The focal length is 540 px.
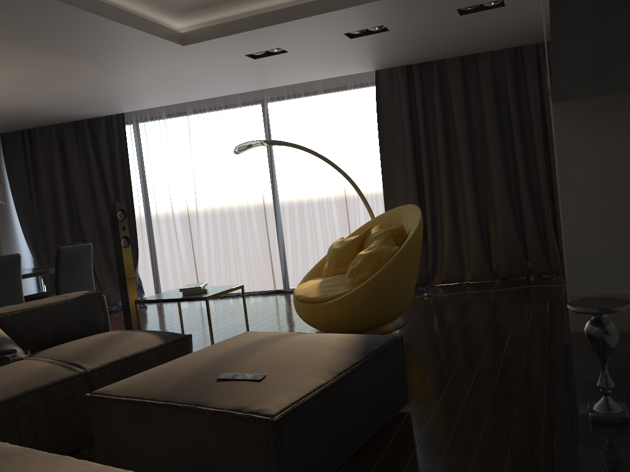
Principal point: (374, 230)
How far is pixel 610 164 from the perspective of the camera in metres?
2.60

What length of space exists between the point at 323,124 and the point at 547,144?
8.79ft

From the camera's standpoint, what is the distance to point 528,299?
5.03 m

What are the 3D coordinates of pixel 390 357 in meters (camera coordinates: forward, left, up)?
(2.61, -0.08, -0.61)

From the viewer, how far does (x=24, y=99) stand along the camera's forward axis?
560cm

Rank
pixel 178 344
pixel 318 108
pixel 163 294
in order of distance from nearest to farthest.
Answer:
pixel 178 344, pixel 163 294, pixel 318 108

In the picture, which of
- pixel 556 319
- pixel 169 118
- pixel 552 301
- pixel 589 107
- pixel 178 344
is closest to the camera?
pixel 589 107

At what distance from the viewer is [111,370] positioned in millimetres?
2824

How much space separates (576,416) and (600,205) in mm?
1016

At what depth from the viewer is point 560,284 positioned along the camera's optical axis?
5.60 m

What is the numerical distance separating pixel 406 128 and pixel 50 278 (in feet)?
17.4

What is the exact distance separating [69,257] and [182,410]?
331cm

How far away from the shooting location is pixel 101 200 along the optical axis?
7275 millimetres

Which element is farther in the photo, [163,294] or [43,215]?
[43,215]

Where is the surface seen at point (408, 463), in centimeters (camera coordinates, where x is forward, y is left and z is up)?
(221, -14, -95)

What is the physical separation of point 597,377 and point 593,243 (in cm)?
65

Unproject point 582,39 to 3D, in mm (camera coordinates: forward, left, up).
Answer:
(1473, -566, 520)

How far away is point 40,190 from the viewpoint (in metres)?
7.52

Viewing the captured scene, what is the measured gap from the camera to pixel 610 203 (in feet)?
8.58

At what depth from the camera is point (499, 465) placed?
2112mm

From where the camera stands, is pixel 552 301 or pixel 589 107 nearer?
pixel 589 107

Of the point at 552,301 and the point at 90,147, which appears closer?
the point at 552,301

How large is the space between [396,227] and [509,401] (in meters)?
2.06
